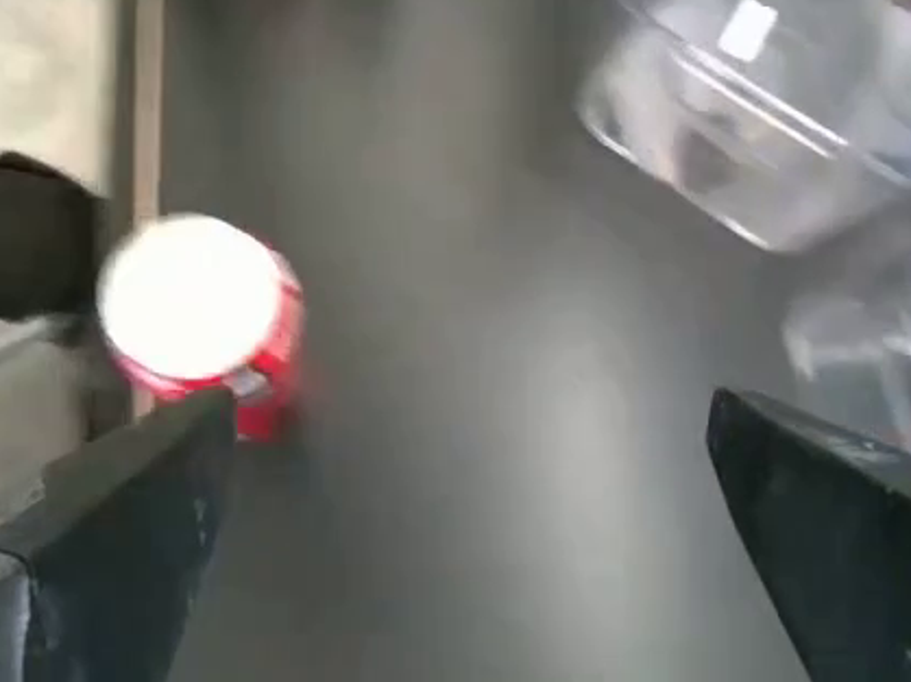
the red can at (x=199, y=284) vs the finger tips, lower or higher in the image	Higher.
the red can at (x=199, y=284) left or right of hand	Left.
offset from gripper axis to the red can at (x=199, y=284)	Left: 78 mm; down: 22 mm.
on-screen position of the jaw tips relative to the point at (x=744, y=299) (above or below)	Below.
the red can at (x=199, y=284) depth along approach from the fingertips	121 mm.
